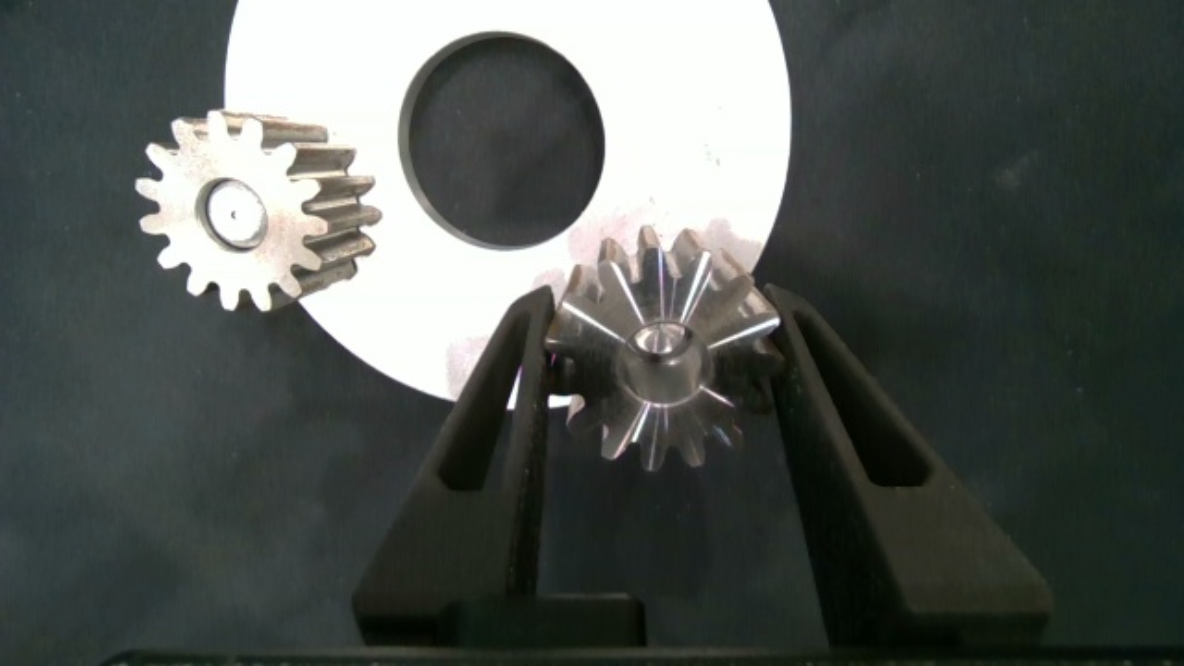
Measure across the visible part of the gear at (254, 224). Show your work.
True size: about 3.7 cm
Edges: (247, 291), (267, 117)
Size in the image = sqrt((267 - 247)^2 + (291 - 117)^2) = 175 px
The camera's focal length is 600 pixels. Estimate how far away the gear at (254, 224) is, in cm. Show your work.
Depth = focal length * true size / size in the image = 600 * 3.7 / 175 = 12.7 cm
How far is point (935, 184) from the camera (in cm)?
14.8
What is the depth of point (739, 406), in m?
0.107
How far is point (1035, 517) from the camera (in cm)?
17.2
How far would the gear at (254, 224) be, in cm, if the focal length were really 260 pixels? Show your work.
Depth = focal length * true size / size in the image = 260 * 3.7 / 175 = 5.5 cm
